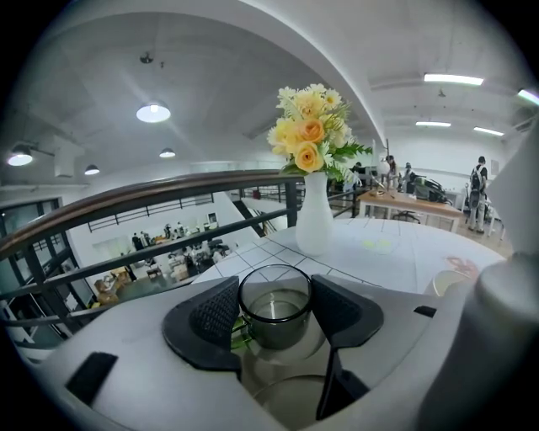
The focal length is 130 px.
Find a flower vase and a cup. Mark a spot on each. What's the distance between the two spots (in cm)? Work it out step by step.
Flower vase: at (315, 217), depth ≈ 27.9 cm
Cup: at (275, 294), depth ≈ 9.0 cm
Offset in the image plane ≈ 10.8 cm
Depth offset = 27.9 - 9.0 = 18.9 cm
Straight-line distance = √(offset in the image plane² + depth offset²) = √(10.8² + 18.9²) = 21.8 cm
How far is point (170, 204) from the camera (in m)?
4.148
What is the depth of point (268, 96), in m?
2.711
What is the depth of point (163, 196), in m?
0.335
